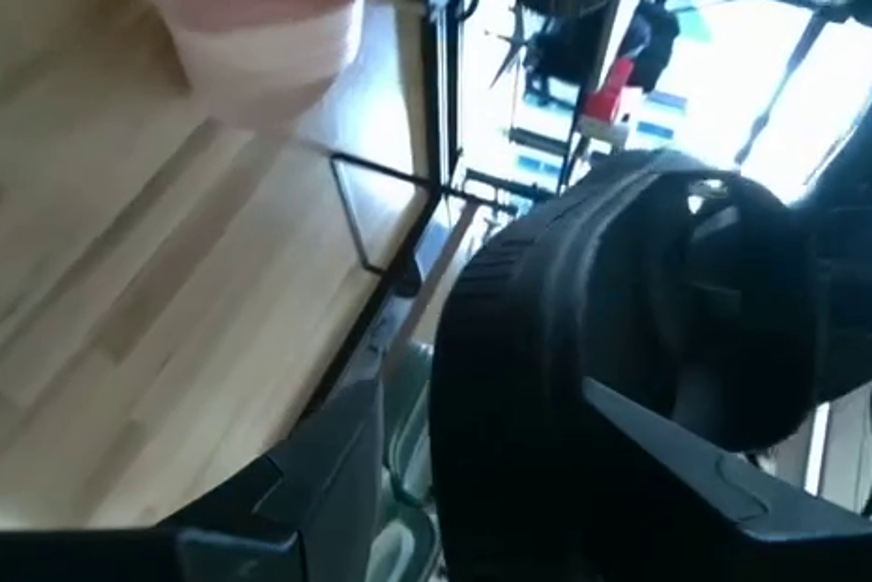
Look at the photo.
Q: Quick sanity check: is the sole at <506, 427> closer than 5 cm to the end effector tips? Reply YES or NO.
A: YES
